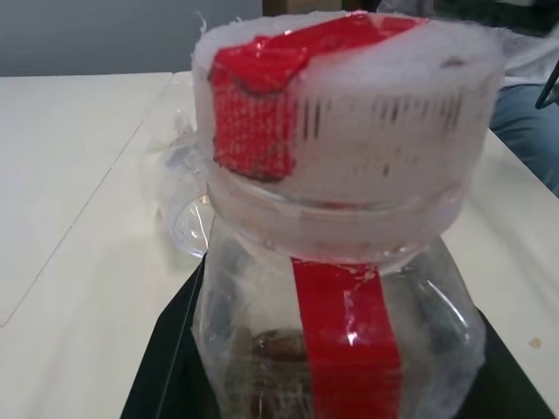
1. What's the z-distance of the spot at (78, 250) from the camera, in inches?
approximately 10.1 inches
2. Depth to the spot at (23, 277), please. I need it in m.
approximately 0.241 meters
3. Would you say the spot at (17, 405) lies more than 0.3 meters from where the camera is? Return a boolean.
false
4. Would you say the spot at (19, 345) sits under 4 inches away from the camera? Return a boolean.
false
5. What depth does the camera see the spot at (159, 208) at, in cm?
approximately 28.8 centimeters
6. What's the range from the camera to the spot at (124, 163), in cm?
approximately 34.8 centimeters
